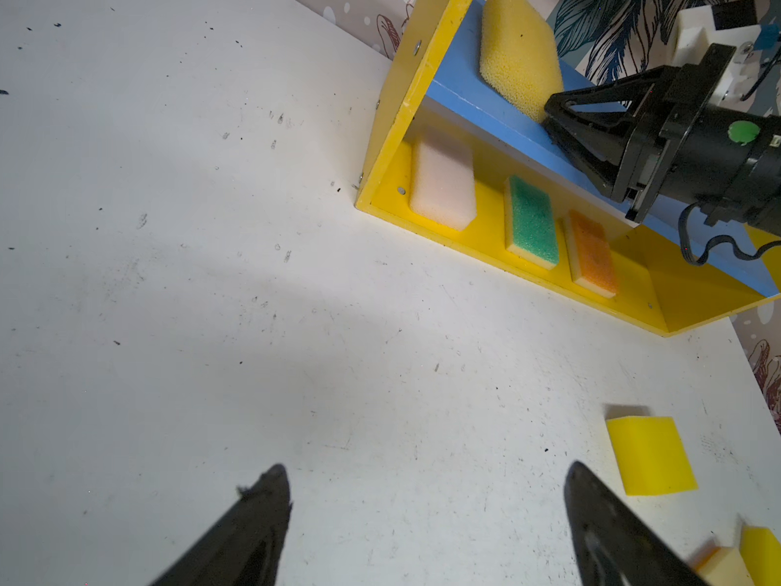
Comparing the orange-topped sponge at pixel (590, 250) and the white sponge at pixel (442, 158), the object at the smaller distance from the gripper's fingertips is the white sponge.
The displacement taking the green-topped sponge at pixel (531, 224) to the white sponge at pixel (442, 158), expressed in the camera's left/right, up/down and forward/back, is 4.5 inches left, 2.5 inches up and 1.5 inches back.
toward the white sponge at pixel (442, 158), the camera-relative depth direction for the yellow sponge at pixel (521, 72): farther
As seen in the photo, from the gripper the yellow sponge at pixel (521, 72) is off to the right.
The orange-topped sponge at pixel (590, 250) is the target; the vertical direction the yellow sponge at pixel (521, 72) needs to travel in the image is down.
